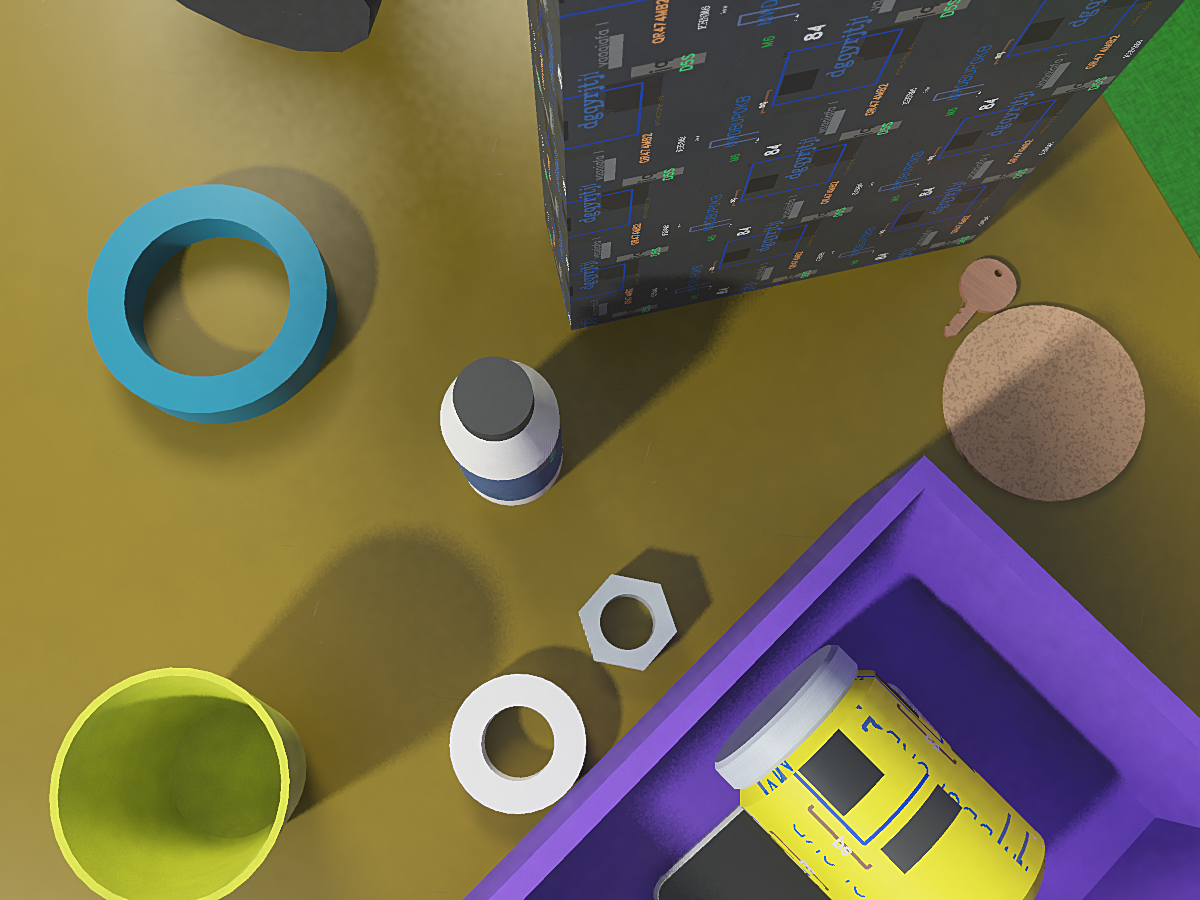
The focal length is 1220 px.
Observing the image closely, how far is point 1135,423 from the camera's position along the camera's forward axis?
57.7 centimetres

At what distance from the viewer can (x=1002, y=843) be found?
472mm

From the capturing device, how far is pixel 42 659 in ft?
1.820

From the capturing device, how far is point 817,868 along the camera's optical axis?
0.484 meters

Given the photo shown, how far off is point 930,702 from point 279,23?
1.299 feet

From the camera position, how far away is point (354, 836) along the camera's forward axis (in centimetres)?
54.2

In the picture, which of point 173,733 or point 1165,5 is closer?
point 1165,5

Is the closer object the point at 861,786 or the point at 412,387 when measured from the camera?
the point at 861,786

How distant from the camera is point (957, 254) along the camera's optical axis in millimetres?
596

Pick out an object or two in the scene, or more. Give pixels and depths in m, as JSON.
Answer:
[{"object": "nut", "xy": [642, 594], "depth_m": 0.543}, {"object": "cup", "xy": [174, 787], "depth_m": 0.541}]

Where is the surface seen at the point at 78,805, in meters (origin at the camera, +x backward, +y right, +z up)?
(-0.470, -0.201, -0.137)

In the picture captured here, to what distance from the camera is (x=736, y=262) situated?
541 millimetres

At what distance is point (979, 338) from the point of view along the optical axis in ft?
1.917

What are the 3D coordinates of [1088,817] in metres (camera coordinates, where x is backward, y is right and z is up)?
(-0.545, 0.218, -0.164)

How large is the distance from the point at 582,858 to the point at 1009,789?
193 millimetres

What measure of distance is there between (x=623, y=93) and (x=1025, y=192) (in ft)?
1.045

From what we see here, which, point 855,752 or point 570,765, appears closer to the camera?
point 855,752

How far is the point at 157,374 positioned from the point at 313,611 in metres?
0.129
